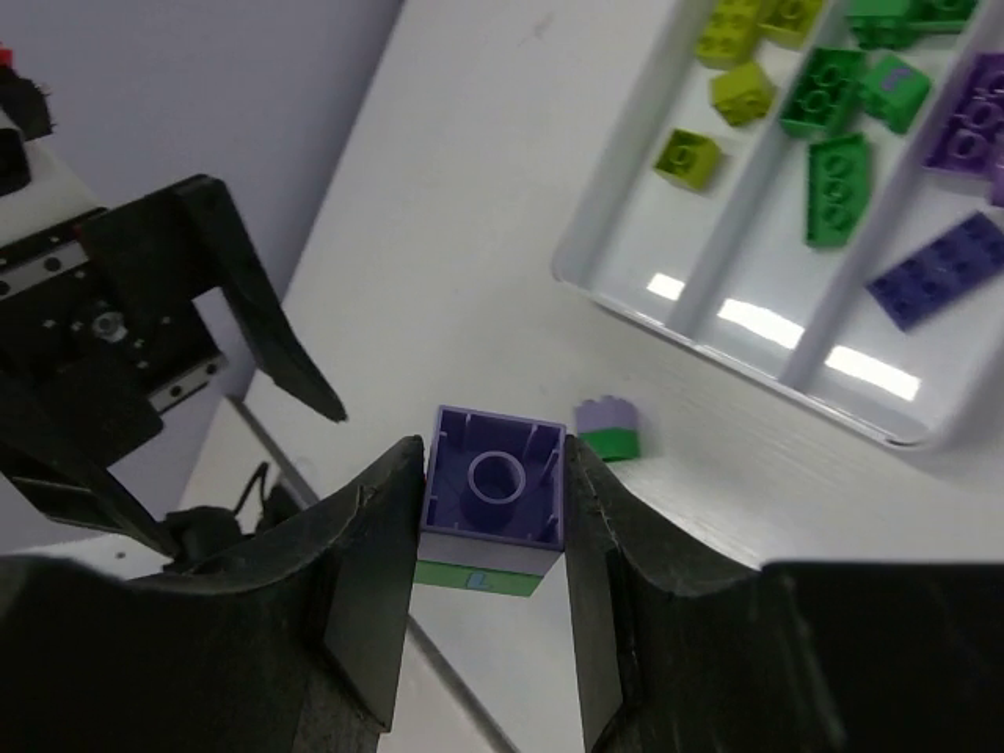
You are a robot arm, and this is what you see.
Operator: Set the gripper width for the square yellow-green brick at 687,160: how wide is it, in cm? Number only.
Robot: 3.9
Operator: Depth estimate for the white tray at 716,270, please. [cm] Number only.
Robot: 40.6
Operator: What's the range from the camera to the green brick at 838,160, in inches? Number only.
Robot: 14.3
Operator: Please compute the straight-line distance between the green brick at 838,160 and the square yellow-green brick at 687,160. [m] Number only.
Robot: 0.093
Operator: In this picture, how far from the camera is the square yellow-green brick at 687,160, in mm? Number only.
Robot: 416
